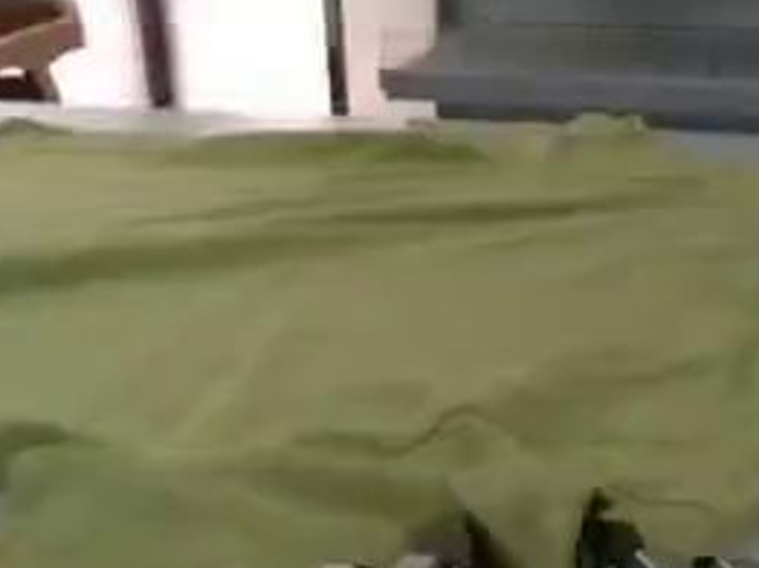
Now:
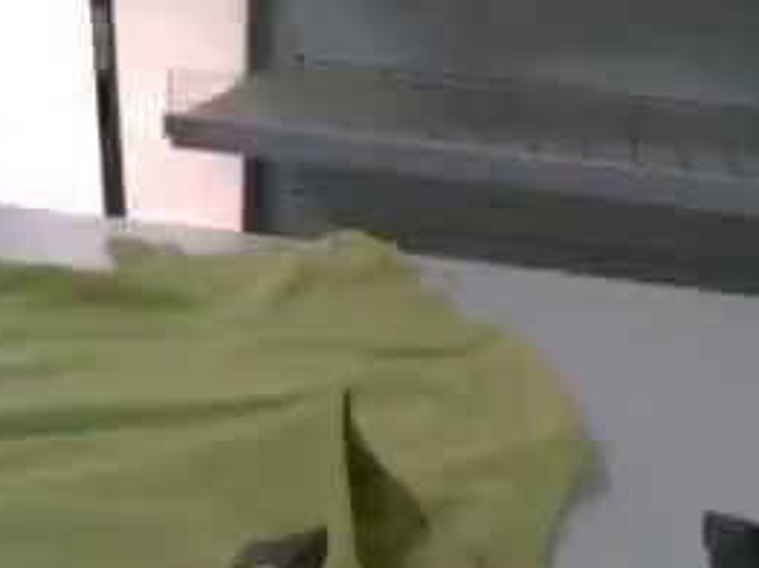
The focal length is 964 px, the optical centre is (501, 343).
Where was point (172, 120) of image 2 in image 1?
[385, 75]
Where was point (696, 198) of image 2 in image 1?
out of view
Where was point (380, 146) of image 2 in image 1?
[576, 83]
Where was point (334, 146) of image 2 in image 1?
[533, 87]
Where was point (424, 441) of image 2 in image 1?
[708, 224]
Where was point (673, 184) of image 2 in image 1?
out of view
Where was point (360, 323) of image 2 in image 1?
[627, 164]
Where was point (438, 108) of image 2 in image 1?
[622, 51]
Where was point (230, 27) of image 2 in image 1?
out of view
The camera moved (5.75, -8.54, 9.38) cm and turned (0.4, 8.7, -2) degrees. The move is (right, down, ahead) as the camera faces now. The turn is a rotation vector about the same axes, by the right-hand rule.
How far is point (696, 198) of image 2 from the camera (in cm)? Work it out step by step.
Match in image 1: out of view, so can't triangulate
Estimated depth ≈ 104.9 cm
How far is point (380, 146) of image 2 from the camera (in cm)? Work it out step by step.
Match in image 1: (576, 83)
Lens distortion: small
Corrected for the turn = (576, 83) rotated by (-0.4, -8.7, 2) degrees = (438, 91)
Disparity in x = 438 - 380 = 58 px
Pixels from centre = 438 - 501 = -63 px
Depth = (focal length * move right - pixels from centre * move ahead) / disparity = (964 * 5.75 - (-63) * 9.38) / 58 = (5543 - (-590.94)) / 58 = 6133.94 / 58 = 105.8 cm
